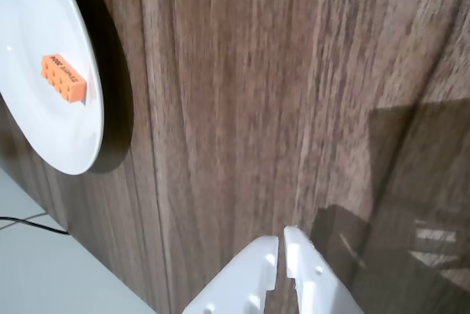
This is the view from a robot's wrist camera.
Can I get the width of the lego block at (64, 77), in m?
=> 0.020 metres
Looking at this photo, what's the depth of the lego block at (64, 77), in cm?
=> 20.9 centimetres
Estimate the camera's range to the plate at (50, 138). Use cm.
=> 27.3 centimetres
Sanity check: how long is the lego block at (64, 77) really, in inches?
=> 1.6 inches
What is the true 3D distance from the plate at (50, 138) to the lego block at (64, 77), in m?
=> 0.094 metres
